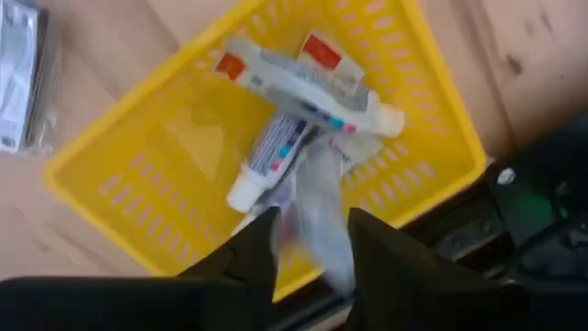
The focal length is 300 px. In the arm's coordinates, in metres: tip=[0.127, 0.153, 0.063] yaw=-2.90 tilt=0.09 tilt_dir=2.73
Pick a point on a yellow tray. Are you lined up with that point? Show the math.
Yellow tray: pixel (143, 174)
Spot straight below the gripper: (307, 170)
Gap right in the image ≈ -0.082 m
Gap up in the image ≈ -0.003 m
Image right, in the arm's axes = (cos(yaw), sin(yaw)) = (cos(-2.90), sin(-2.90)) = (-0.971, -0.239)
Image up, in the arm's axes = (-sin(yaw), cos(yaw)) = (0.239, -0.971)
Move = gap right × image right + gap up × image up = -0.082 × (-0.971, -0.239) + (-0.003) × (0.239, -0.971) = (0.079, 0.023) m
Goal = tip + move = (0.127, 0.153) + (0.079, 0.023) = (0.206, 0.176) m
Length of the move = √(0.079² + 0.023²) = 0.082 m
Lined up (within 0.02 m)? 0.082 ≥ 0.02, so no
